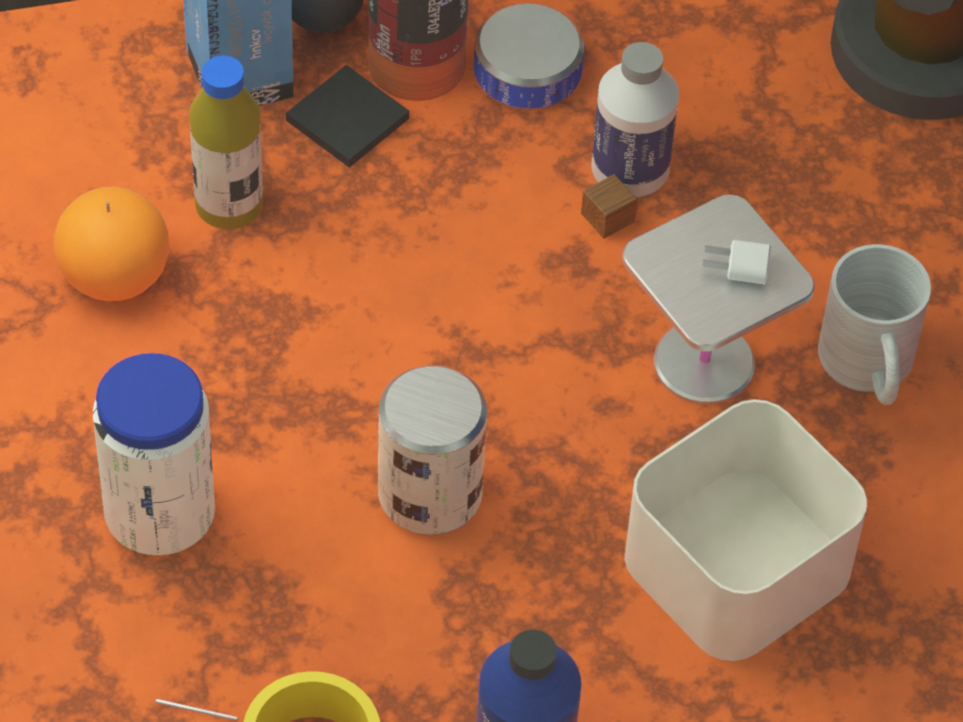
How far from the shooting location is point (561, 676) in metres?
2.088

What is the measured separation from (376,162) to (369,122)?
0.033 meters

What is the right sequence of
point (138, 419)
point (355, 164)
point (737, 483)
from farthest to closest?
point (355, 164) > point (737, 483) > point (138, 419)

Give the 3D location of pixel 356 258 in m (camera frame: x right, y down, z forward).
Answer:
(-0.093, -0.076, 2.420)

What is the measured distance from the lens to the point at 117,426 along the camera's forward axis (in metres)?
2.150

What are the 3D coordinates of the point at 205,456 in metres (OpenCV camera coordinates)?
(-0.187, 0.065, 2.201)

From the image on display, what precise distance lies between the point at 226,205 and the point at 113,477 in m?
0.296

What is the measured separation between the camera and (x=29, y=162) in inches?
97.00

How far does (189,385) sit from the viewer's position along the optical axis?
7.122 ft

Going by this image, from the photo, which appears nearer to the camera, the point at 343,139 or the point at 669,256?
the point at 669,256

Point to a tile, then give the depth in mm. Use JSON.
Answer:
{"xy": [347, 116], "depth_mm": 2487}

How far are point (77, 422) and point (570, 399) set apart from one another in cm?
35.6

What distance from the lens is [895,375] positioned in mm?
2295

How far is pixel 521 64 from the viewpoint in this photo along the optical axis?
2.490m

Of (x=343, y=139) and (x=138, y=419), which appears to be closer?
(x=138, y=419)

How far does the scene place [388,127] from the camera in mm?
2482

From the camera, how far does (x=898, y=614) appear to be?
7.400ft

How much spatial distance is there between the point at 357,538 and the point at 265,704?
0.176 meters
